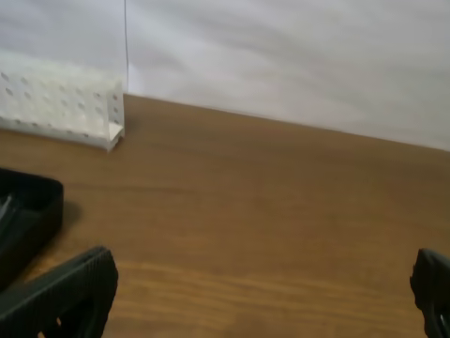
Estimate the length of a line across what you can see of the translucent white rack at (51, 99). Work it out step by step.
Real span ≈ 10.1 cm
Edge pixels: (37, 134), (51, 61)
Apparent span = √((51 − 37)² + (134 − 61)²) = 74 px
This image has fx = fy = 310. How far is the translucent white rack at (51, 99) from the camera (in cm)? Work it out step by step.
Distance = focal length × real span / apparent span = 310 × 10.1 / 74 = 42.3 cm
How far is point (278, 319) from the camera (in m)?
0.268
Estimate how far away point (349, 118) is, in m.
0.630
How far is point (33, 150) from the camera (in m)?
0.394
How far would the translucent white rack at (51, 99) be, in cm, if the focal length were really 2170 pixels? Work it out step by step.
Distance = focal length × real span / apparent span = 2170 × 10.1 / 74 = 296.2 cm
